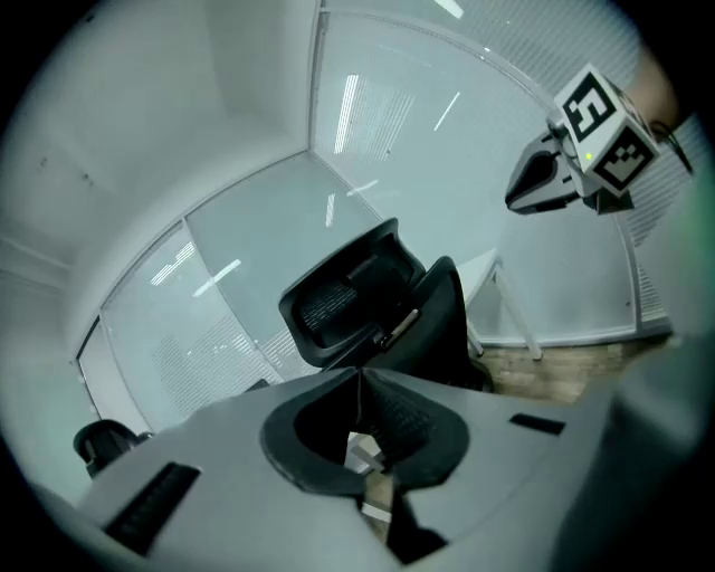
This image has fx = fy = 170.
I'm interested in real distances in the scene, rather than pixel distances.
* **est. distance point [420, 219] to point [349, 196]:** 26 in
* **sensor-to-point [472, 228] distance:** 31 in
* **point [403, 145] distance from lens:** 30 in
